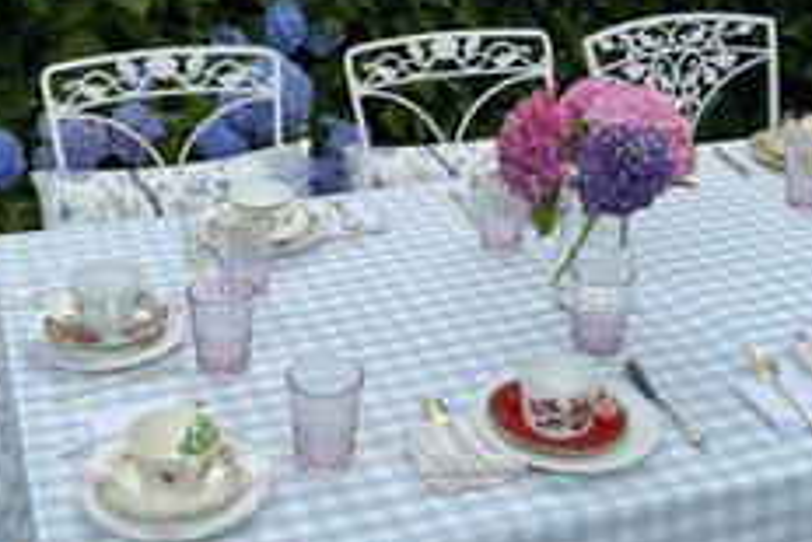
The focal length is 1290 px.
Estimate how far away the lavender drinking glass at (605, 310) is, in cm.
161.1
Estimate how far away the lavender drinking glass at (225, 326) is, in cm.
156.1
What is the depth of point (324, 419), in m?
1.368
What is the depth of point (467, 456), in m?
1.387
